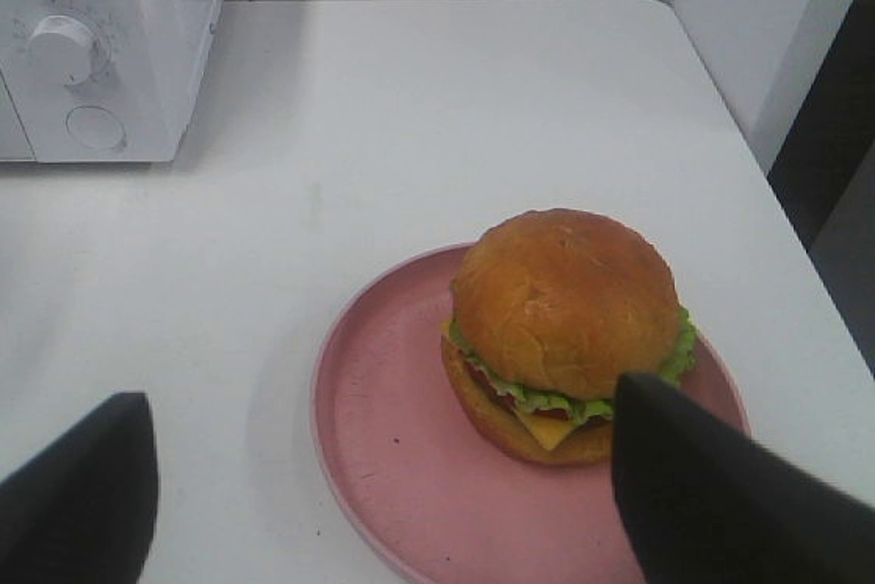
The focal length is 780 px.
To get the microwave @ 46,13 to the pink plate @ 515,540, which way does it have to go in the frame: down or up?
down

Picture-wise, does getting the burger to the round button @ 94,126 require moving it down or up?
up

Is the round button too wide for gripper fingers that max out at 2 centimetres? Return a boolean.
true

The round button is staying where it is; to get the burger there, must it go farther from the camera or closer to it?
farther

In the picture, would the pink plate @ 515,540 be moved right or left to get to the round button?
left

